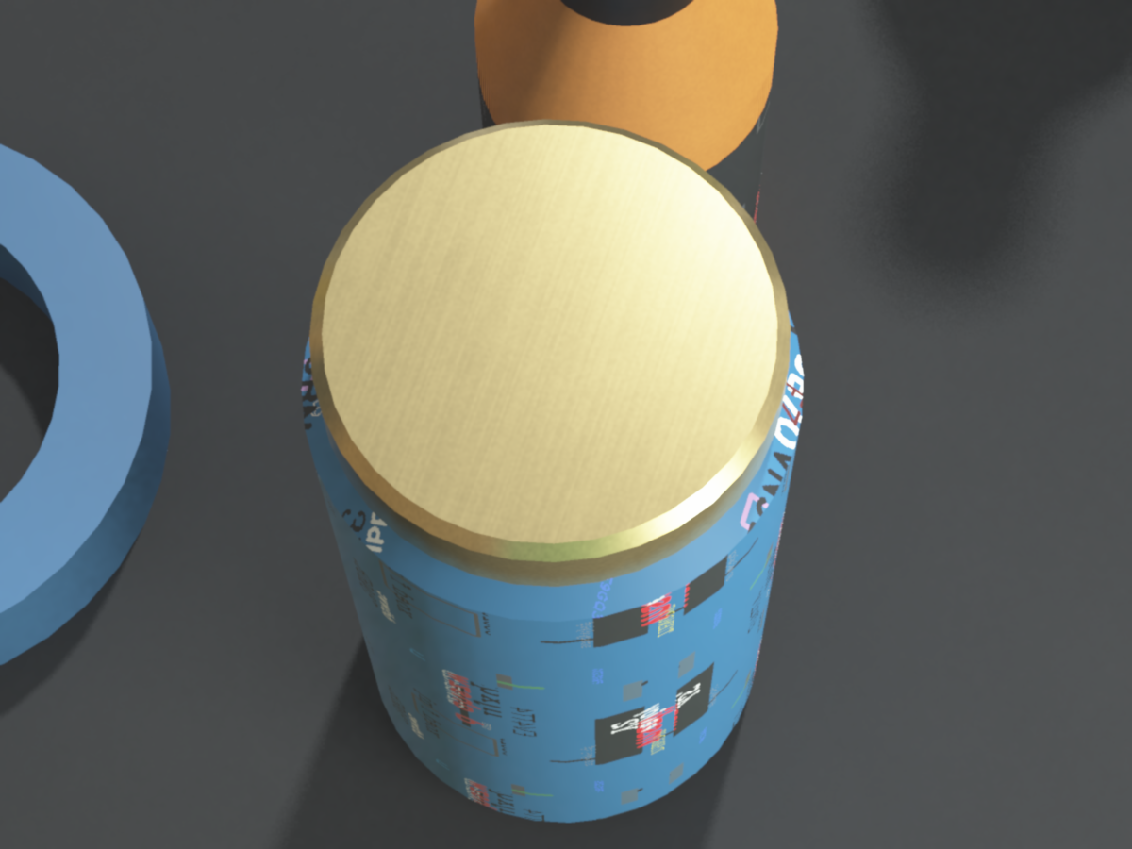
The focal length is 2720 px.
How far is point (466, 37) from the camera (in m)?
0.57
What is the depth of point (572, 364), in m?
0.38
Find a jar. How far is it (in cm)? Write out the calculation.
Position in the image: (556, 458)
Edge pixels: (334, 531), (801, 402)
Size in the image = sqrt((801 - 334)^2 + (531 - 402)^2) = 484 px
Actual size ≈ 7.2 cm
Distance = focal length * actual size / size in the image = 2720 * 7.2 / 484 = 40.5 cm
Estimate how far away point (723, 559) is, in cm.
39.3
